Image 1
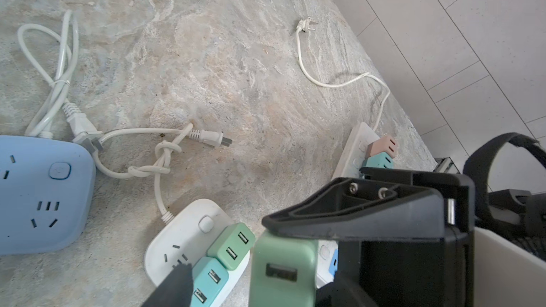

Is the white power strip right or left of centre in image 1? left
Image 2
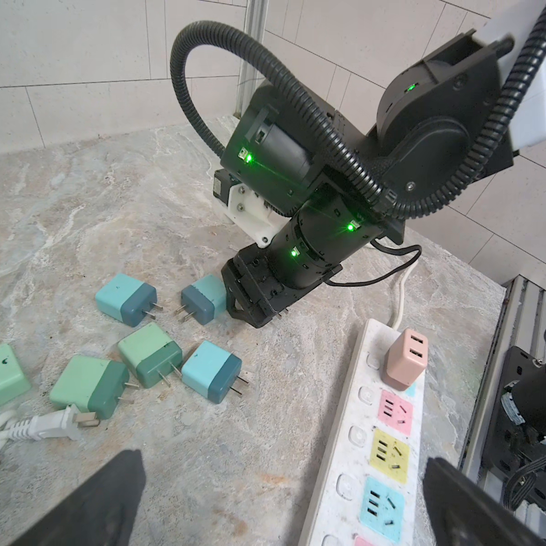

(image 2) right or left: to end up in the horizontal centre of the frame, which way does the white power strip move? left
